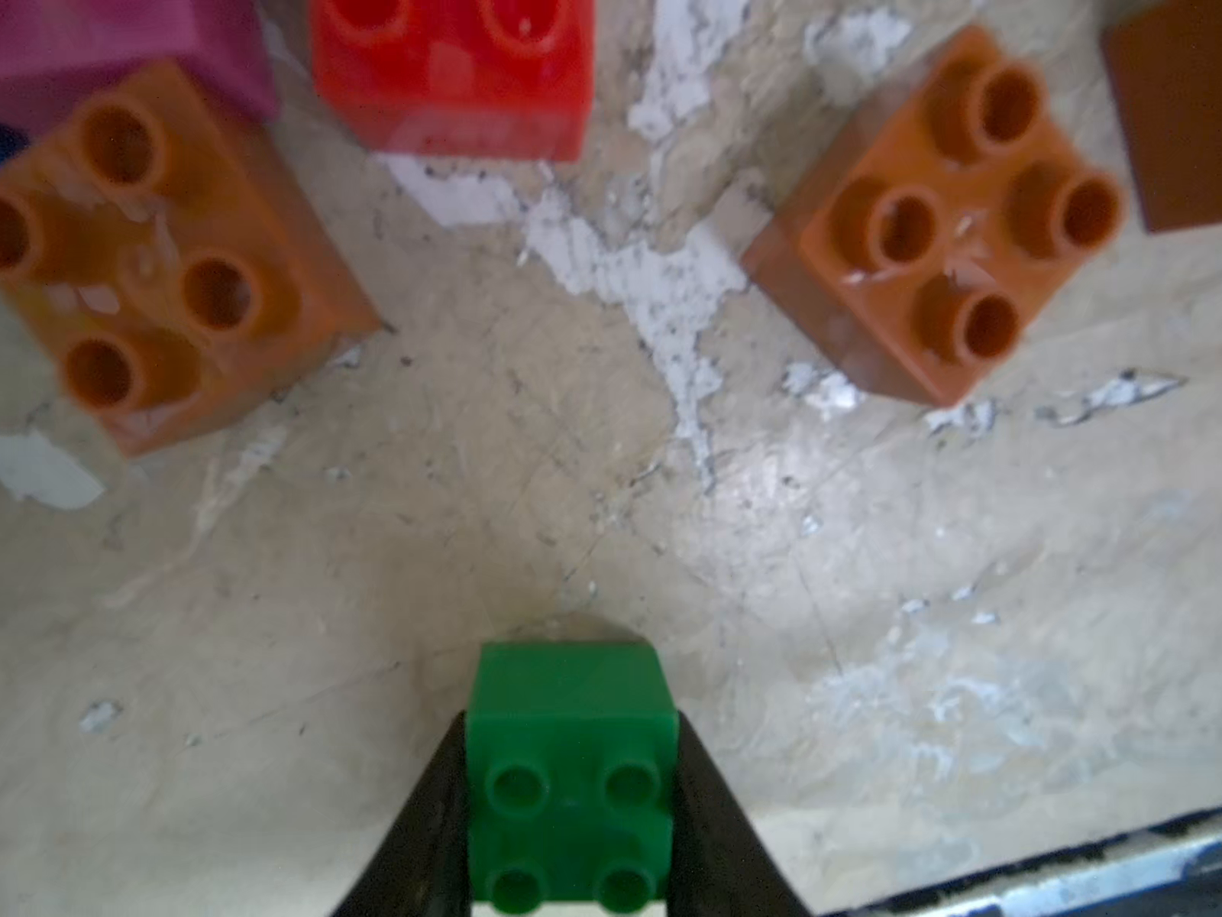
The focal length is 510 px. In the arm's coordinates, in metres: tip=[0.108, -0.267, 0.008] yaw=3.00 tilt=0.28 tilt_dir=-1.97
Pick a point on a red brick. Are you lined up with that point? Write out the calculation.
Red brick: pixel (457, 70)
Where the gripper would land: (575, 740)
Error right in the picture ≈ -0.015 m
Error up in the picture ≈ 0.096 m
Picture right, in the arm's axes = (cos(yaw), sin(yaw)) = (cos(3.00), sin(3.00)) = (-0.990, 0.141)
Picture up, in the arm's axes = (-sin(yaw), cos(yaw)) = (-0.141, -0.990)
Move = error right · picture right + error up · picture up = -0.015 · (-0.990, 0.141) + 0.096 · (-0.141, -0.990) = (0.001, -0.097) m
New position = tip + move = (0.108, -0.267) + (0.001, -0.097) = (0.109, -0.364) m
Length of the move = √(0.001² + (-0.097)²) = 0.097 m
Lined up (within 0.02 m)? 0.097 ≥ 0.02, so no
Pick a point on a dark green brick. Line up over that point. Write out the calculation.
Dark green brick: pixel (570, 795)
Where the gripper would land: (575, 740)
Error right in the picture ≈ -0.002 m
Error up in the picture ≈ 0.005 m, ignoring height (the point only appears below the landing spot because of the viewpoint)
Picture right, in the arm's axes = (cos(yaw), sin(yaw)) = (cos(3.00), sin(3.00)) = (-0.990, 0.141)
Picture up, in the arm's axes = (-sin(yaw), cos(yaw)) = (-0.141, -0.990)
Move = error right · picture right + error up · picture up = -0.002 · (-0.990, 0.141) + 0.005 · (-0.141, -0.990) = (0.001, -0.005) m
New position = tip + move = (0.108, -0.267) + (0.001, -0.005) = (0.109, -0.272) m
Length of the move = √(0.001² + (-0.005)²) = 0.005 m
Lined up before moving (within 0.02 m)? 0.005 < 0.02, so yes
